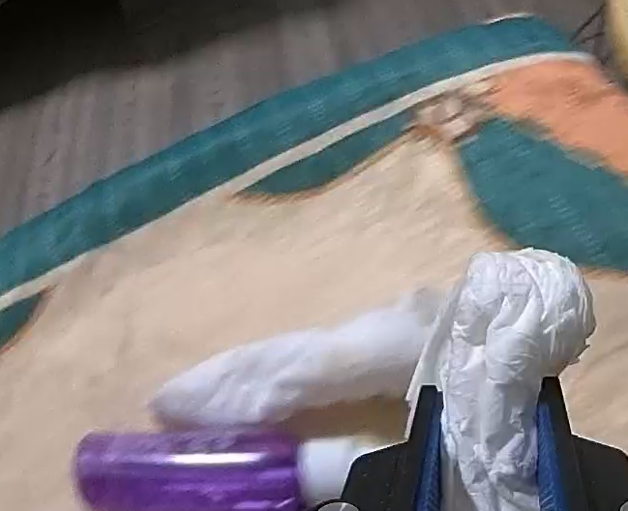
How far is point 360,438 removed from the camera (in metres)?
0.21

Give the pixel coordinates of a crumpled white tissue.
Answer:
(508, 382)

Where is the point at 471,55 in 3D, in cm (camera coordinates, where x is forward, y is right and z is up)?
(28.4, 7.6, 10.2)

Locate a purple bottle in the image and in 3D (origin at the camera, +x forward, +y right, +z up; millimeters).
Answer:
(184, 474), at (192, -48, -73)

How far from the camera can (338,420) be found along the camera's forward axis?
0.708 ft

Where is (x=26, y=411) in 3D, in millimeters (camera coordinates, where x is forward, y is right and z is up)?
(250, -139, -69)

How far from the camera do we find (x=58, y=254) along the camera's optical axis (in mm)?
280

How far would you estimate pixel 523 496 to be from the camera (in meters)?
0.10

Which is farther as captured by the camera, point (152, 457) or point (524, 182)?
point (524, 182)

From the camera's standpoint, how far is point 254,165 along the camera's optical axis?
0.28 meters

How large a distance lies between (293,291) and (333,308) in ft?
0.06

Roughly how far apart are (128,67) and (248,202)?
2.015 ft

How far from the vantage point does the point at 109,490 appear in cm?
19.5

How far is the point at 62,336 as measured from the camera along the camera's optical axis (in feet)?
0.86

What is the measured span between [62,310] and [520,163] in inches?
8.82

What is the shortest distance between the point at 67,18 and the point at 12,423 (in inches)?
34.65

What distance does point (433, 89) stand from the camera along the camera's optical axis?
0.28 m

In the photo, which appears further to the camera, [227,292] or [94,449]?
[227,292]

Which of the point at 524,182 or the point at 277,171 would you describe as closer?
the point at 524,182
